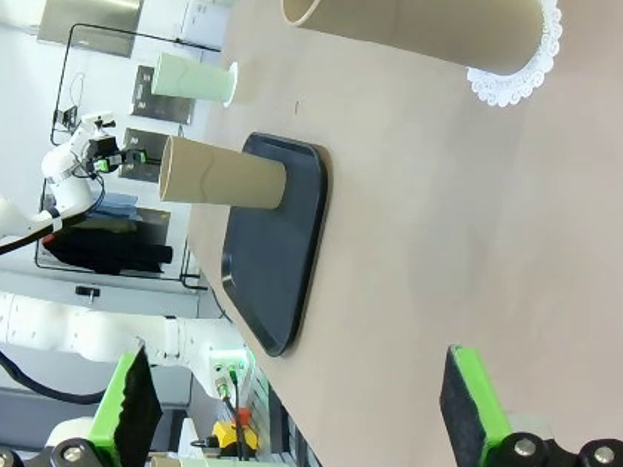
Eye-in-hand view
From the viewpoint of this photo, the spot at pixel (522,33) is 31.1 cm away.
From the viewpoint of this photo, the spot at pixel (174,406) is 468.7 cm away.
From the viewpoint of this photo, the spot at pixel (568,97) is 29.6 cm away.
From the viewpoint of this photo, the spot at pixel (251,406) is 114.1 cm away.
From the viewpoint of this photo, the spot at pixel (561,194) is 29.7 cm away.
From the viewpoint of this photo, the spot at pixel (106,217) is 417.6 cm away.
